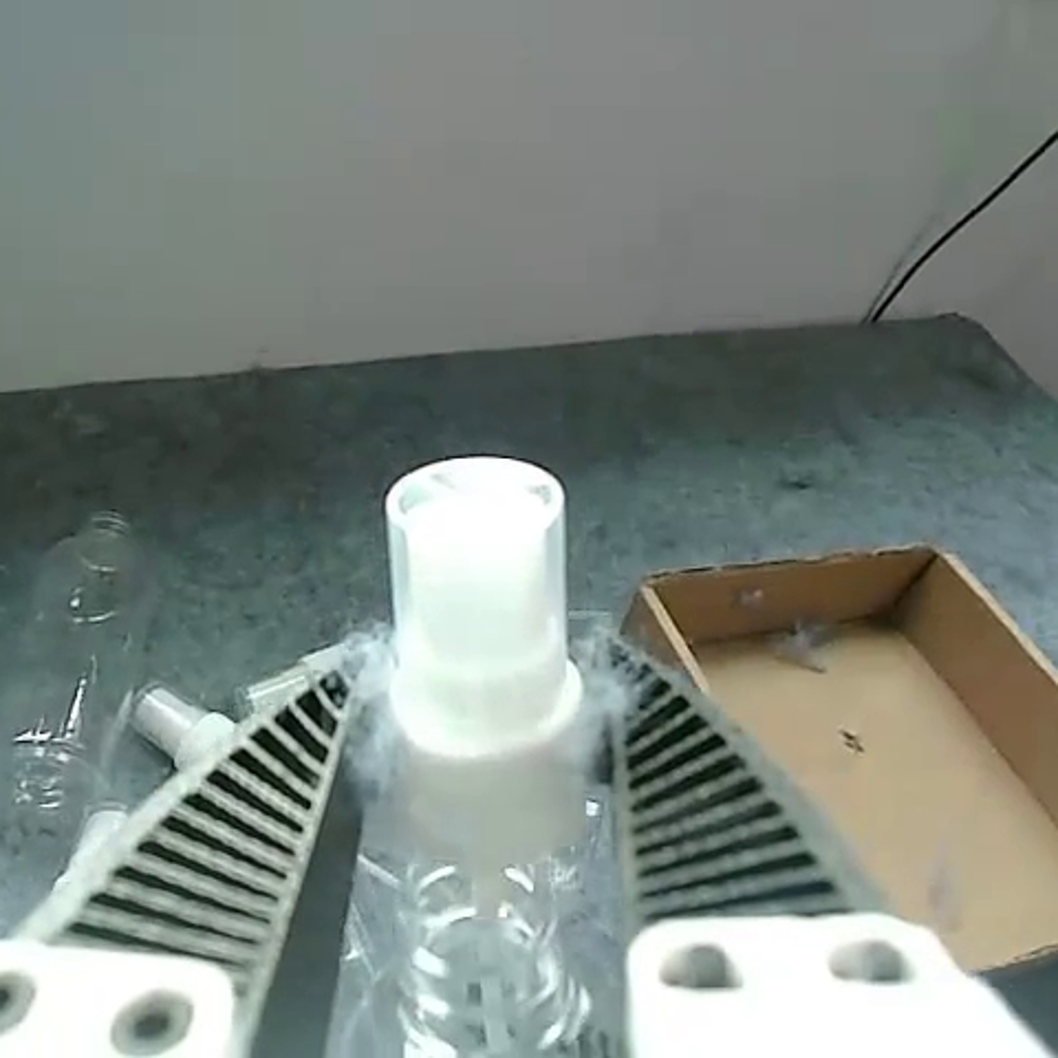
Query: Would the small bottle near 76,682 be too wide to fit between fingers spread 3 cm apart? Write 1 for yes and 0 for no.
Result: 1
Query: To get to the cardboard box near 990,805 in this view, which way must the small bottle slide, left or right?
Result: Right
